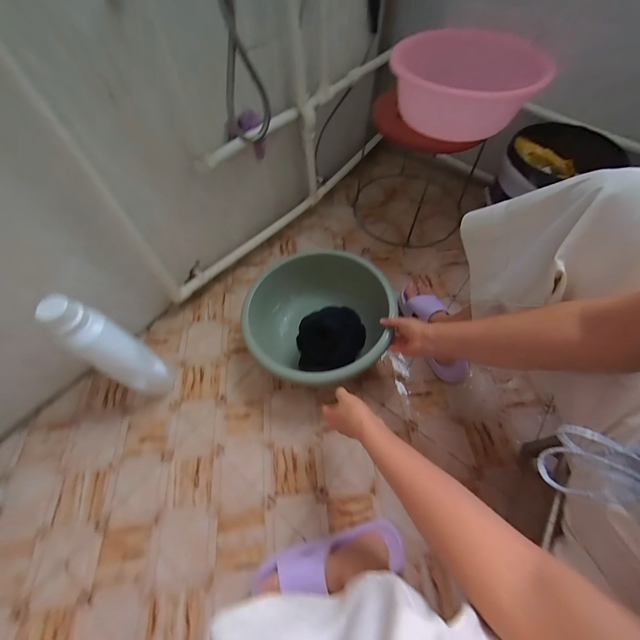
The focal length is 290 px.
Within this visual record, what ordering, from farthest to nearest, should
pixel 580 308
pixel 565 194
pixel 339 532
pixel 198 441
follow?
pixel 198 441, pixel 339 532, pixel 565 194, pixel 580 308

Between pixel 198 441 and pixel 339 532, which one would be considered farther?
pixel 198 441

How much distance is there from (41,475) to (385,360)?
0.757 metres

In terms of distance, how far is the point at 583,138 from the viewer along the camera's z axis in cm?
73.8

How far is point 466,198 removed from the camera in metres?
0.975

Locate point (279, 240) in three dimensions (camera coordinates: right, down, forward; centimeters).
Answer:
(-12.9, -25.9, 92.9)

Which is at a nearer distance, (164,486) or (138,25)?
(138,25)

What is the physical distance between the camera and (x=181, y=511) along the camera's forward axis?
57.2 cm

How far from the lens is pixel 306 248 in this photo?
2.954ft

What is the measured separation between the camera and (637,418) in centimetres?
33.1

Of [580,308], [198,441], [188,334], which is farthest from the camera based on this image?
[188,334]

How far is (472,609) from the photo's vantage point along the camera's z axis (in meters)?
0.245

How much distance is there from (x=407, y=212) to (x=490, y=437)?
74.4 centimetres

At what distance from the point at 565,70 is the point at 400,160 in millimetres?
549

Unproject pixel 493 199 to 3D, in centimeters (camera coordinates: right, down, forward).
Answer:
(48.5, -33.9, 79.2)

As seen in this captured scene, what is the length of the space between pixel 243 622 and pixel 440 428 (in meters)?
0.491

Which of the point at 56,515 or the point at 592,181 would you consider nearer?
the point at 592,181

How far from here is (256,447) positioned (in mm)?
630

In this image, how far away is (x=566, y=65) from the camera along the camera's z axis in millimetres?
540

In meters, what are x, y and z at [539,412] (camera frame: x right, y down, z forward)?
(0.497, 0.209, 0.648)

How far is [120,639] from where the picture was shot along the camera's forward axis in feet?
1.599

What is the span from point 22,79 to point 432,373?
85.0 cm

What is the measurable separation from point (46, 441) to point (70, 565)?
23.9 centimetres
